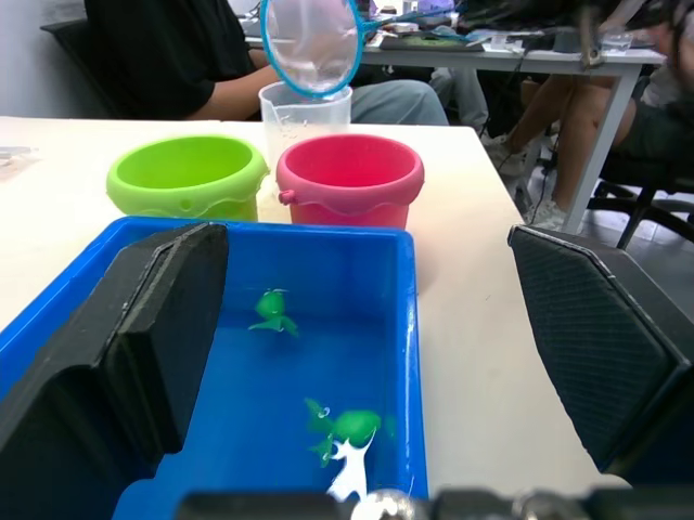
Depth estimate for the spot at <663, 114>, please. Answer: 119.8 cm
distance from camera to the spot at <608, 270>? Answer: 6.8 cm
From this vantage point, how far off is the spot at <635, 277>? Answer: 6.7 cm
For this image, is the spot at <265, 100> less than 47 cm away from the camera? Reply YES or NO. Answer: YES
Range to the spot at <564, 205>? Answer: 138.2 cm
The spot at <150, 244> is how far from the camera? Answer: 7.4 cm
